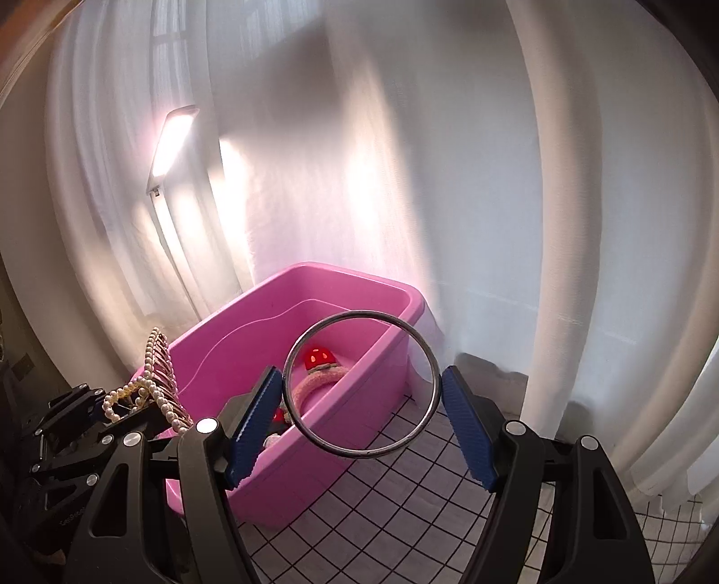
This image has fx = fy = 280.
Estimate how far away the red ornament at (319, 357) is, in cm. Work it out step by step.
Real size ≈ 5.5 cm
Endpoints: (304, 361), (333, 355)
Apparent size = √((333 − 304)² + (361 − 355)²) = 30 px
Depth = focal length × real size ÷ apparent size = 280 × 5.5 ÷ 30 = 51.3 cm
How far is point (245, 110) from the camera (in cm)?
29.9
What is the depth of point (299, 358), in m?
0.508
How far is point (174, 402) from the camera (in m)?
0.122
